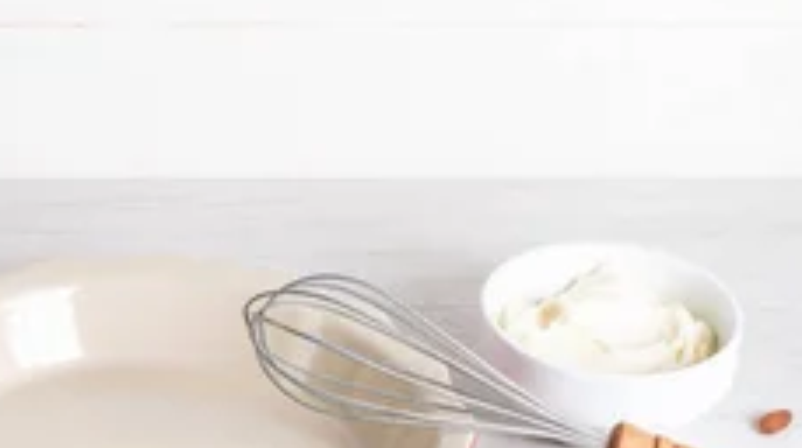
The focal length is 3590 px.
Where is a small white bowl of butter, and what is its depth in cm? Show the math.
Position in the image: (614, 334)
Edge pixels: (481, 306), (737, 358)
Span in pixels = sqrt((737 - 481)^2 + (358 - 306)^2) = 261 px
True span: about 12.0 cm
Depth = focal length * true span / span in pixels = 3590 * 12.0 / 261 = 165.1 cm
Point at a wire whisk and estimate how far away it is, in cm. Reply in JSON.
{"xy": [471, 393], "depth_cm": 162.3}
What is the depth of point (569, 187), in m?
1.865
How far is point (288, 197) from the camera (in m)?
1.852
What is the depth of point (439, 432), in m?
1.550
